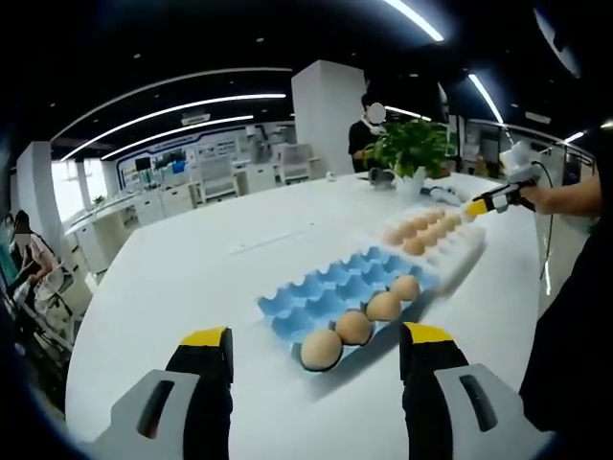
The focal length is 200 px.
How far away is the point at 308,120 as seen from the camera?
326.6 centimetres

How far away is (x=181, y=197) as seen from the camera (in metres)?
2.083

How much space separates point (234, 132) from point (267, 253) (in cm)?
682.7

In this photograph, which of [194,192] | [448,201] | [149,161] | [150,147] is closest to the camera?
[448,201]

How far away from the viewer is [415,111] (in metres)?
3.550

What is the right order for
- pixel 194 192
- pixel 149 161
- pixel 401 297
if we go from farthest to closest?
pixel 149 161 → pixel 194 192 → pixel 401 297

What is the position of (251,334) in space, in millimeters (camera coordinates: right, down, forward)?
(-82, 136, 242)

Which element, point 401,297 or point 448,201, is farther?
point 448,201

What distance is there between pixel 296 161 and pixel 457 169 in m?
2.141

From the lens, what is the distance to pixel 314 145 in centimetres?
334.9

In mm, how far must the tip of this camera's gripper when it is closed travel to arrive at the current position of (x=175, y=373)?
89

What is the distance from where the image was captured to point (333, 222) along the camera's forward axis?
1.887 ft

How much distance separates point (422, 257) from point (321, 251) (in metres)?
0.210

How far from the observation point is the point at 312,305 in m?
0.252

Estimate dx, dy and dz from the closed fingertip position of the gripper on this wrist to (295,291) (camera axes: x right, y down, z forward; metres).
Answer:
(-0.022, 0.034, 0.163)

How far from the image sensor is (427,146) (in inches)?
25.54

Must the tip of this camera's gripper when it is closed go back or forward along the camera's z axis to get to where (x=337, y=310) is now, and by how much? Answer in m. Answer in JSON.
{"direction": "forward", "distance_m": 0.121}

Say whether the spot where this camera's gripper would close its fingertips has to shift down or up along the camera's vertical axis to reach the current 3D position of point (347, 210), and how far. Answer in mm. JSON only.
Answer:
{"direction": "up", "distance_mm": 128}

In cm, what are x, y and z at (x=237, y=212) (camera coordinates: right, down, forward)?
(-29.7, -8.5, 76.2)

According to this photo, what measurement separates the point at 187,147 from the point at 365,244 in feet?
22.797

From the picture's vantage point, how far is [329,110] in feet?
9.445

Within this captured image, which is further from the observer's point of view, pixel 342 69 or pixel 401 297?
pixel 342 69

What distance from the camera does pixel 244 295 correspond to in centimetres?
32.0

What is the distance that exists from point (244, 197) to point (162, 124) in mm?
6101

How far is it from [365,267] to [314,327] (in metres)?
0.140

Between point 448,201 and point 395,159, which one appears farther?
point 395,159

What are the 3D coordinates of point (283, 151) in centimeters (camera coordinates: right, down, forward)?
(-39.8, -114.3, 266.9)
